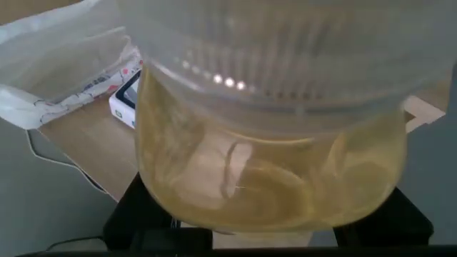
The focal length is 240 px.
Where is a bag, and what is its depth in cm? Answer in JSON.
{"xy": [70, 56], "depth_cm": 54.8}
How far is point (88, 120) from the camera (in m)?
0.53
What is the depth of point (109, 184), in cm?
46.2
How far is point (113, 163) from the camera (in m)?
0.49
